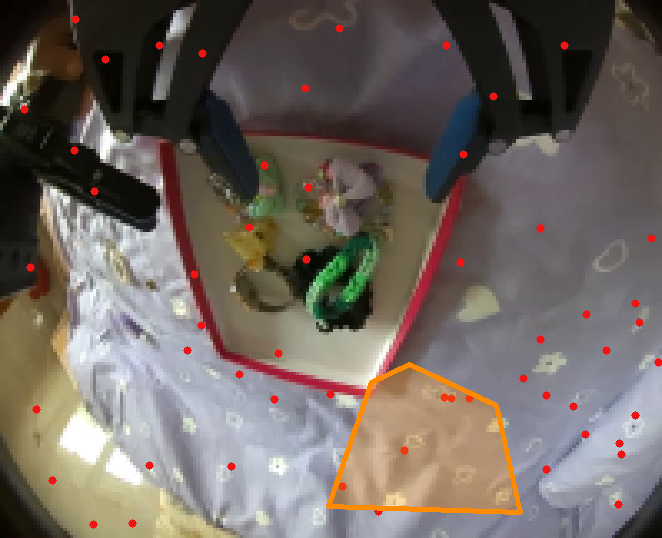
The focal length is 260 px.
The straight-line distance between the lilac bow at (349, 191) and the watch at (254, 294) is 0.153 metres.
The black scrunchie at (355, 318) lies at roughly 0.215 metres from the camera.
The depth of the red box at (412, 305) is 0.194 metres.
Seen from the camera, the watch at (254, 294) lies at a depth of 0.241 metres.
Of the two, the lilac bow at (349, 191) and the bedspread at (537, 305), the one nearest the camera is the lilac bow.
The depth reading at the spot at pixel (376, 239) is 0.172 metres.
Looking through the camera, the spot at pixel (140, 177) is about 0.188 metres away.
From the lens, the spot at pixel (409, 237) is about 0.178 metres away.
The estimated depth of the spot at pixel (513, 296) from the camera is 0.174 metres.
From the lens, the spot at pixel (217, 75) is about 0.104 metres away.
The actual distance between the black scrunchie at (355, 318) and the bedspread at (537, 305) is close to 0.163 metres.
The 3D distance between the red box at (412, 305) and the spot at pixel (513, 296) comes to 0.086 metres.
